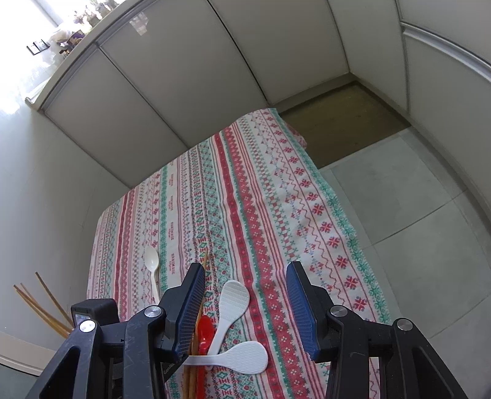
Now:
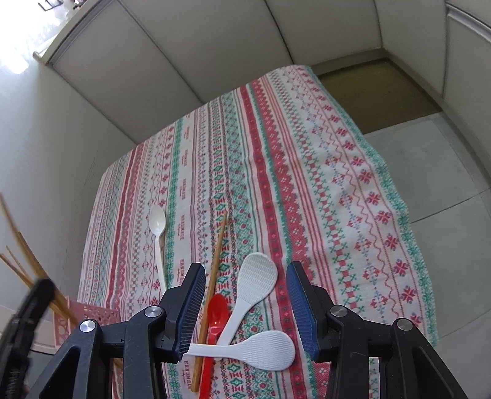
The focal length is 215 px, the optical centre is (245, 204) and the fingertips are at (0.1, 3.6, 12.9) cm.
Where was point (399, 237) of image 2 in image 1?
[349, 257]
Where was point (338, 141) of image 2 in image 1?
[296, 180]
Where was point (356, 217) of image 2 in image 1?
[311, 244]
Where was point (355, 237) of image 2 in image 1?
[309, 261]
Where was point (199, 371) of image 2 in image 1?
[194, 380]
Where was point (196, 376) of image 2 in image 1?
[192, 385]
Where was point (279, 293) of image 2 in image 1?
[252, 311]
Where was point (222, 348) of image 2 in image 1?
[212, 357]
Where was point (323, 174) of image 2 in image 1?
[284, 211]
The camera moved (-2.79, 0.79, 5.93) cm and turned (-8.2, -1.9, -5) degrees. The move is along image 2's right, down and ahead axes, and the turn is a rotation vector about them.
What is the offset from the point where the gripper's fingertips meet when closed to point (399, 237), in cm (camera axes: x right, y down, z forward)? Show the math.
In image 1: (349, 257)
Lens distortion: too large to triangulate
Estimated depth: about 17.8 cm
Right of the camera: about 16.0 cm
Down from the camera: about 3.4 cm
From the fingertips = (right, down, depth) - fingertips = (16.0, 3.4, 17.8) - (0.1, 3.6, 12.9) = (15.9, -0.2, 4.9) cm
Between the fingers? no
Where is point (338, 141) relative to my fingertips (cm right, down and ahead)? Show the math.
In image 1: (296, 180)
Lens distortion: too large to triangulate
Estimated depth: about 25.6 cm
Right of the camera: about 12.4 cm
Down from the camera: about -8.4 cm
From the fingertips = (right, down, depth) - fingertips = (12.4, -8.4, 25.6) - (0.1, 3.6, 12.9) = (12.3, -12.0, 12.7) cm
Between the fingers? no
